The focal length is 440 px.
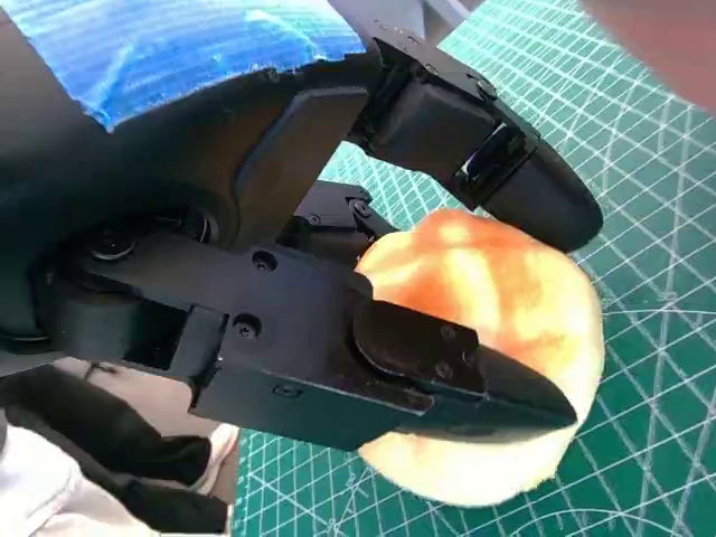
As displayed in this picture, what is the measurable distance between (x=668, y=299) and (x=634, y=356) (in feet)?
0.058

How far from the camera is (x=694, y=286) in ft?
0.361

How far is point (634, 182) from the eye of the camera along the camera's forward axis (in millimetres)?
139

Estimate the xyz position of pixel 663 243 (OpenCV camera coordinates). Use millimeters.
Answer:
(86, -8, 122)

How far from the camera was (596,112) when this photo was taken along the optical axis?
0.168 m

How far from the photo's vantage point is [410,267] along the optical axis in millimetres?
108

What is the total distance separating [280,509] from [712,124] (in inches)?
7.80

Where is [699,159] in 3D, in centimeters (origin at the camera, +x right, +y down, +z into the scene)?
(10.1, -3.3, 12.8)

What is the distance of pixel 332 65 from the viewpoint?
6.4 centimetres

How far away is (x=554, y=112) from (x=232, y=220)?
0.547 ft

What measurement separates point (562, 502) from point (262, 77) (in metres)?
0.113

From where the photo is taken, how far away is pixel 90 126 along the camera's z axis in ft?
0.166

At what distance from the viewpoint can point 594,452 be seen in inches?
4.16

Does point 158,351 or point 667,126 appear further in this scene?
point 667,126

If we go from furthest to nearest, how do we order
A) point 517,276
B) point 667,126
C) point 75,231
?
point 667,126 → point 517,276 → point 75,231

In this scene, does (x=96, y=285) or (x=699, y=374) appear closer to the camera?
(x=96, y=285)

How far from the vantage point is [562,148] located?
0.171 meters

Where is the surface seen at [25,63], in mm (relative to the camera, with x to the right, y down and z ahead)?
(-38, -24, 49)

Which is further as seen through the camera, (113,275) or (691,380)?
(691,380)

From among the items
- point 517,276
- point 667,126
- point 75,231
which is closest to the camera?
point 75,231

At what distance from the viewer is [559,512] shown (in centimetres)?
10.4

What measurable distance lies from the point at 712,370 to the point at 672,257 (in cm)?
3.3

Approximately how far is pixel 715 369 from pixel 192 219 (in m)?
0.115
